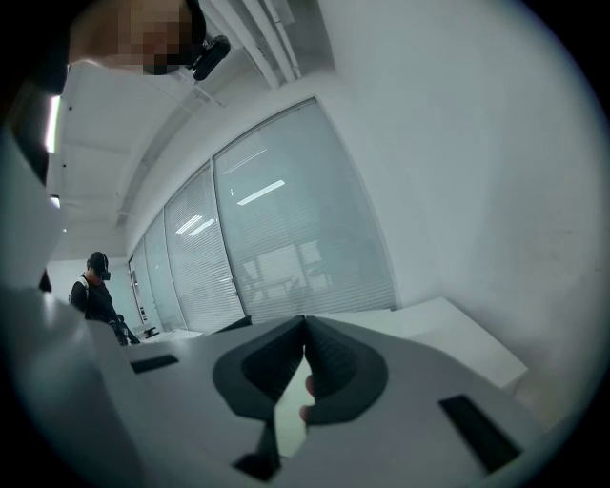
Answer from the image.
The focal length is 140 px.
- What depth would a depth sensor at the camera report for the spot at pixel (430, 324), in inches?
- 17.4 inches
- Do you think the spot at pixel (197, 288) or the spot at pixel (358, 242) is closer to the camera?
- the spot at pixel (358, 242)
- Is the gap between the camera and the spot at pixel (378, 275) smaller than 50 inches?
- yes
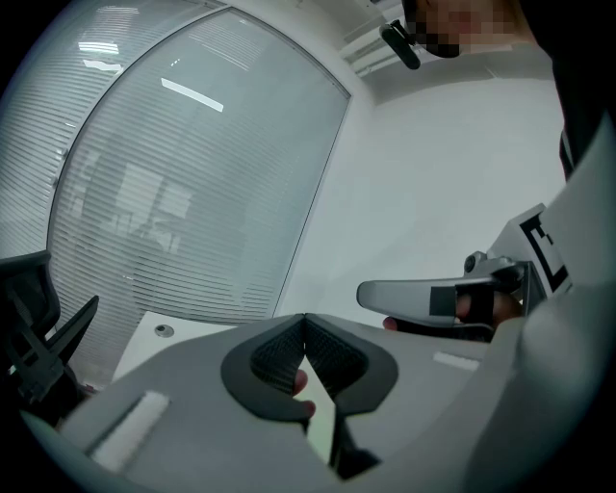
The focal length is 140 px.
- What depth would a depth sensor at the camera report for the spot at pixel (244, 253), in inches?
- 21.1 inches
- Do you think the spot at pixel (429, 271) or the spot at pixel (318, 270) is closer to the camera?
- the spot at pixel (429, 271)
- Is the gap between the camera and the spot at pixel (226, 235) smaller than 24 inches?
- yes
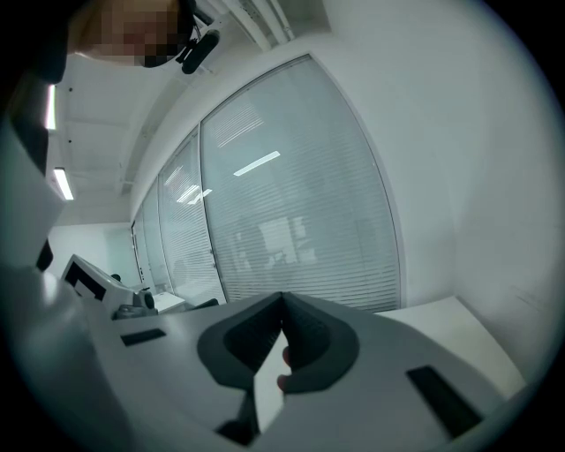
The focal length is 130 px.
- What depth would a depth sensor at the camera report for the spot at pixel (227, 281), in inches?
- 32.7 inches
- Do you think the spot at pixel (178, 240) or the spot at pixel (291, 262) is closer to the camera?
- the spot at pixel (291, 262)
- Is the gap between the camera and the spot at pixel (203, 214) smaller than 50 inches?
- yes
